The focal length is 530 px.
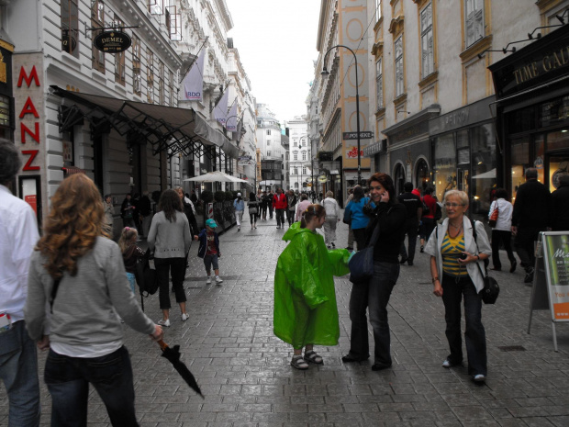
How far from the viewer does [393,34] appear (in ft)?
75.9

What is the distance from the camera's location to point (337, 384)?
4707mm

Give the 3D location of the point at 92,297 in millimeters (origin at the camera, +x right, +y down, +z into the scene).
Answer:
(-977, 429, 2699)

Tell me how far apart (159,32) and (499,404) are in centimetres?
2353

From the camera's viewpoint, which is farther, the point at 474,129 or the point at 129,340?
the point at 474,129

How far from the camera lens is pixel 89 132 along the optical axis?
16.8 meters

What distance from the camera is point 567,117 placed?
423 inches

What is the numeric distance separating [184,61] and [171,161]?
23.0ft

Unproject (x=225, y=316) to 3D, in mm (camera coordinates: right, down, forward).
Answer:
(-828, 1438, 7430)

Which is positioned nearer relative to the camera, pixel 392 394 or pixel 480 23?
pixel 392 394

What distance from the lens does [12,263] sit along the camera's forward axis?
9.59ft

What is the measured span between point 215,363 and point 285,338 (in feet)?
2.67

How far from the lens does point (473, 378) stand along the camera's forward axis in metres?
4.61

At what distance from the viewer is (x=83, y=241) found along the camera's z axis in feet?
8.62

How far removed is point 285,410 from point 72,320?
6.81ft

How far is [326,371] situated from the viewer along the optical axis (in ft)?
16.6

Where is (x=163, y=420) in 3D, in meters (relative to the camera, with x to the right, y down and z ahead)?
(-0.91, 1.55, 3.99)

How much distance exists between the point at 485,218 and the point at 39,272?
13.8m

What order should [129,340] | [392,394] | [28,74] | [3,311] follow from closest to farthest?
[3,311] < [392,394] < [129,340] < [28,74]

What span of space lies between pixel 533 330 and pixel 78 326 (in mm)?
5454

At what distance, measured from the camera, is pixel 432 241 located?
5.06 meters

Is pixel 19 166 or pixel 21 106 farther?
pixel 21 106

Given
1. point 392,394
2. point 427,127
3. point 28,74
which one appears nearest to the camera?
point 392,394
